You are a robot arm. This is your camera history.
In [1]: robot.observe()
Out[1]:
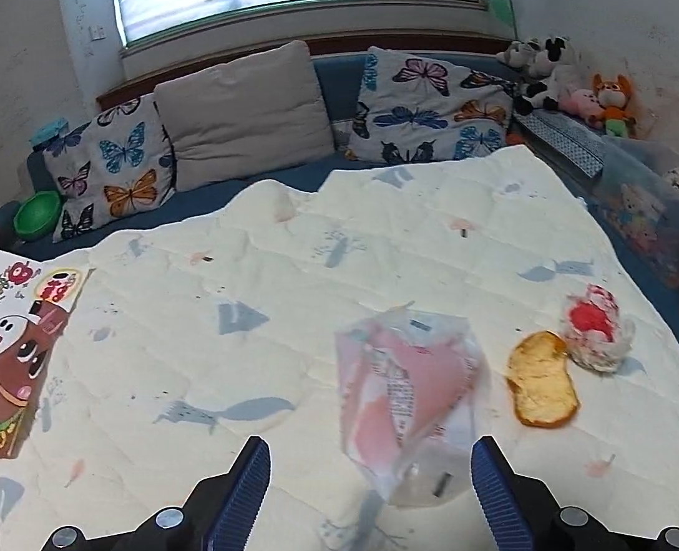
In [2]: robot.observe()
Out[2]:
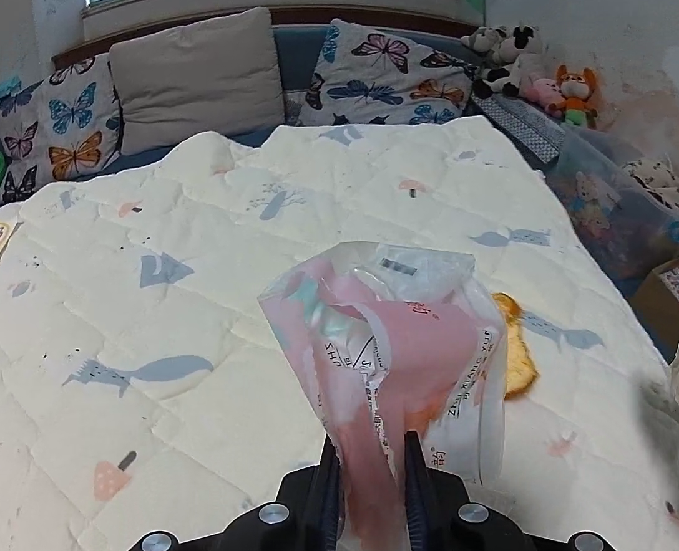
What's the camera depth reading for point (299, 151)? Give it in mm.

It's about 400 millimetres away.

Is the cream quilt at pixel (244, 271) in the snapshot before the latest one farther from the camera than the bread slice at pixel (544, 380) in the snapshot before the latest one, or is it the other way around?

The farther one is the cream quilt.

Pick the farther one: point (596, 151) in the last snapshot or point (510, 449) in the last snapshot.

Point (596, 151) in the last snapshot.

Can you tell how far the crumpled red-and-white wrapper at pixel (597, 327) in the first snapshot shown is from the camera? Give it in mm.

Roughly 213 millimetres.

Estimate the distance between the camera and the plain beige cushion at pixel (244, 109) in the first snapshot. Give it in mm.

Roughly 1272 millimetres.

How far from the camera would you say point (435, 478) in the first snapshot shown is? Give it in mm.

It's 194 millimetres away.

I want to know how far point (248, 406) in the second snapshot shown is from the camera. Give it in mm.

That's 194 millimetres.

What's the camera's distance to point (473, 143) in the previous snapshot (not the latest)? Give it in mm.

Its depth is about 1248 millimetres.

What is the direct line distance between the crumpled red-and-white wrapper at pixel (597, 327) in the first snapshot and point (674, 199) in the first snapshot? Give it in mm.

My estimate is 763 millimetres.

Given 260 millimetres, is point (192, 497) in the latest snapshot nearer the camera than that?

yes

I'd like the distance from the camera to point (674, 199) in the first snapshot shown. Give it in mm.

Roughly 629 millimetres from the viewpoint.

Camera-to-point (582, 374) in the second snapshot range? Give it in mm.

I'd say 216 millimetres.

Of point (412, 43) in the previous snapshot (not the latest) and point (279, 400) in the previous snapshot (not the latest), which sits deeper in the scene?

Point (412, 43) in the previous snapshot (not the latest) is more distant.

